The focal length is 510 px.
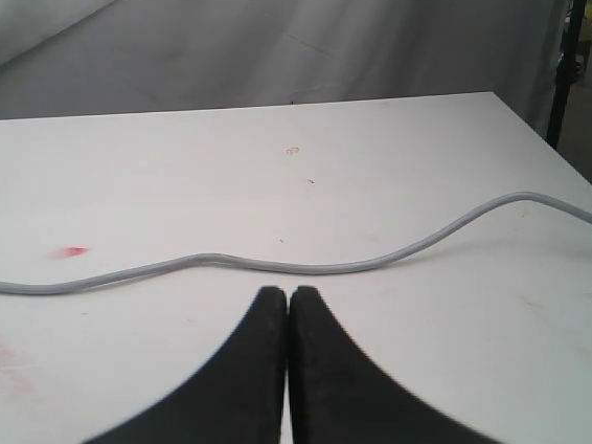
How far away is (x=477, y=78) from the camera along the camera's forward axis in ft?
3.332

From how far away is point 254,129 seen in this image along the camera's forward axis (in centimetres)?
62.1

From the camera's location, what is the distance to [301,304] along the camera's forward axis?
0.107 meters

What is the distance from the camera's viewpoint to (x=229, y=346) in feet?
0.290

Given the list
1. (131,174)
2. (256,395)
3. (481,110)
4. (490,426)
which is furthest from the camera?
(481,110)

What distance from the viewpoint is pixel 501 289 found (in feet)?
1.283

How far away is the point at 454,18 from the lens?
946 mm

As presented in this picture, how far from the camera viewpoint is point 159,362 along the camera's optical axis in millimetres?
339

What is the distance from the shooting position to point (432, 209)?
18.71 inches

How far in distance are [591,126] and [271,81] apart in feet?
6.417

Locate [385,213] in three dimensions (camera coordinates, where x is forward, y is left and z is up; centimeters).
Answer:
(47.4, -8.2, 0.8)

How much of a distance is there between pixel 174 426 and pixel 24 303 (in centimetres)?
37.9

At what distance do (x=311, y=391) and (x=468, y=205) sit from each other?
17.18 inches

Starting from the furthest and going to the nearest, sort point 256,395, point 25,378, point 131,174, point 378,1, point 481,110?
point 378,1, point 481,110, point 131,174, point 25,378, point 256,395

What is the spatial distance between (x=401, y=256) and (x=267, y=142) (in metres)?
0.241

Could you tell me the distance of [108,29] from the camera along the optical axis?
2.873 feet

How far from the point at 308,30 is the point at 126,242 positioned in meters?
0.627

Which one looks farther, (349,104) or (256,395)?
(349,104)

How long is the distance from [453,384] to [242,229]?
0.217 metres

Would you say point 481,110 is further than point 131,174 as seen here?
Yes

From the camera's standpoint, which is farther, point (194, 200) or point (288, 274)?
point (194, 200)

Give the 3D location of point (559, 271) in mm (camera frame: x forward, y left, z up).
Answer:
(406, -201, -38)

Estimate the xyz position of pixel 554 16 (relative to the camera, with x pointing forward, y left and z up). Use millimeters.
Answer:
(941, -465, 370)
